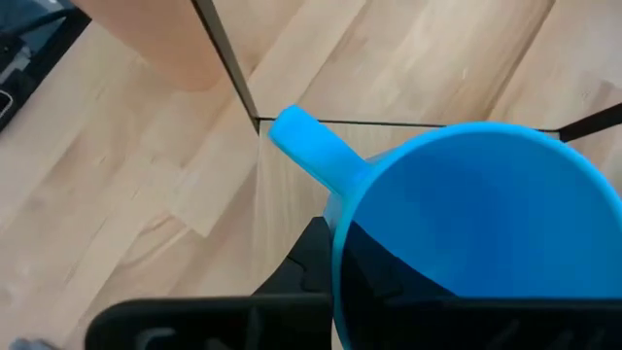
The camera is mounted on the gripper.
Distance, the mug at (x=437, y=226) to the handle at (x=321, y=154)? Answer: Just about 6.9 centimetres.
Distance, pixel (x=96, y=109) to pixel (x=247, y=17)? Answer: Just about 14.7 centimetres.
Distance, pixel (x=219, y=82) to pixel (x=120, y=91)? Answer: Just about 8.2 centimetres.
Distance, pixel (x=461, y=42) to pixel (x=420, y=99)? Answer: Just about 6.5 centimetres.
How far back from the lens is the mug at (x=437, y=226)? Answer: I'd estimate 13.6 centimetres.
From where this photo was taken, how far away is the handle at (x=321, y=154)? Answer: Around 10.0 centimetres.
